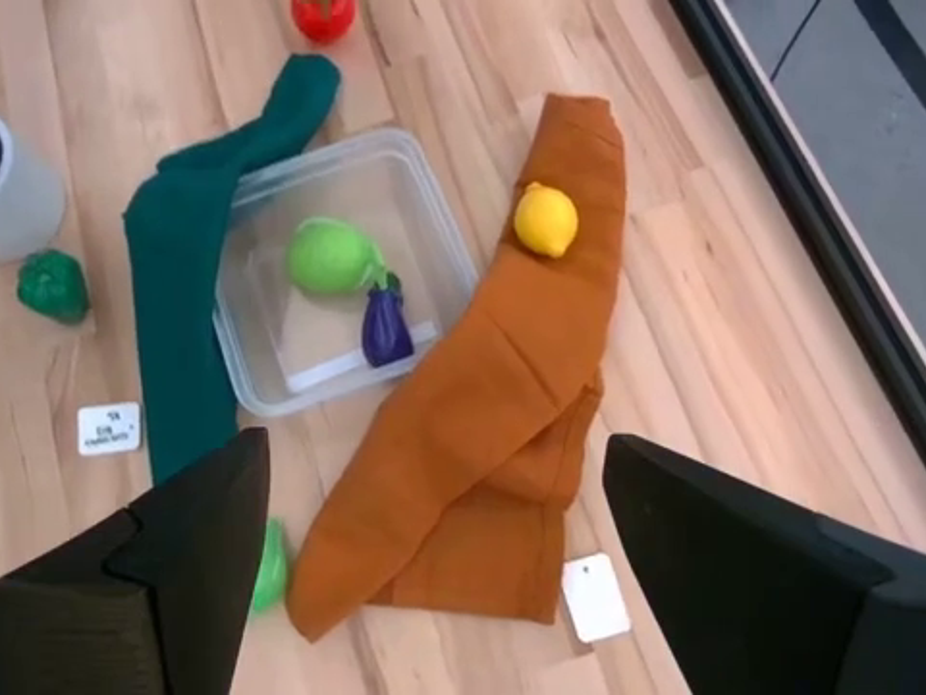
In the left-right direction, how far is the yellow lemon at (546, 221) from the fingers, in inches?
4.4 to the right
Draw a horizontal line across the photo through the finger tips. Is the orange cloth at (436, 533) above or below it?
below
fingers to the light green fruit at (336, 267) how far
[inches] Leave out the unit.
13.4
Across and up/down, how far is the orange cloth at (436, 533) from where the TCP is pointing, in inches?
1.3 to the right and 8.0 down
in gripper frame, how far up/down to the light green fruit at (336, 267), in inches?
1.6 down
